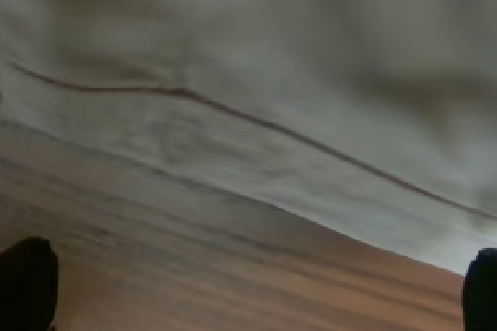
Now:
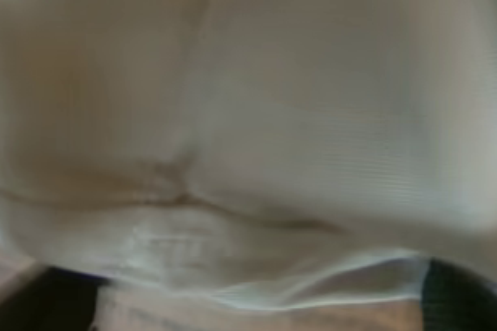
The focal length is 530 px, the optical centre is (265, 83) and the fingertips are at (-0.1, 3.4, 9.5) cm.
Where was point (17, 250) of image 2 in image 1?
[48, 125]
